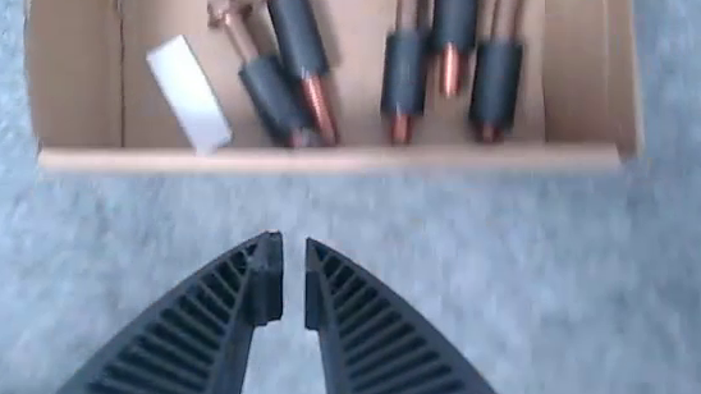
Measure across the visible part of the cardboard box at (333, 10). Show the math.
Real span ≈ 19.7 cm
Opposite edges: (27, 10), (631, 10)
Span in pixels = 631 − 27 = 604 px
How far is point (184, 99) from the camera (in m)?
0.25
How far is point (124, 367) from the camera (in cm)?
8.8
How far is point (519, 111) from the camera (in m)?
0.25
